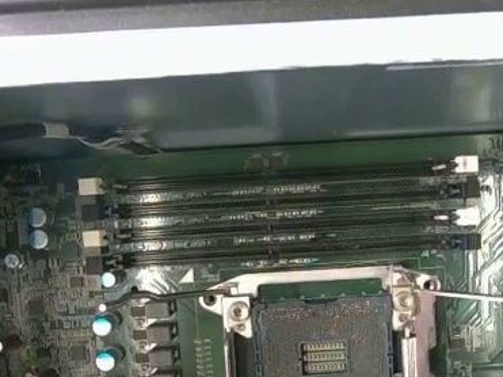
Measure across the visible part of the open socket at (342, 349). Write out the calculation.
Actual span ≈ 8.8 cm
Opposite edges: (225, 359), (433, 343)
Span in the image = √((433 − 225)² + (359 − 343)²) = 209 px
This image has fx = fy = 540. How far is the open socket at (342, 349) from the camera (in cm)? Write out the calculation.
Distance from the camera = focal length × actual span ÷ span in the image = 540 × 8.8 ÷ 209 = 22.7 cm
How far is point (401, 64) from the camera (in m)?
0.080
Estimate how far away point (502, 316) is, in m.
0.237
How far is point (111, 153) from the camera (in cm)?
22.6
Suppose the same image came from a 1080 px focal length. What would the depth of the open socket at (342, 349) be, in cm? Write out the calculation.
Distance from the camera = focal length × actual span ÷ span in the image = 1080 × 8.8 ÷ 209 = 45.5 cm
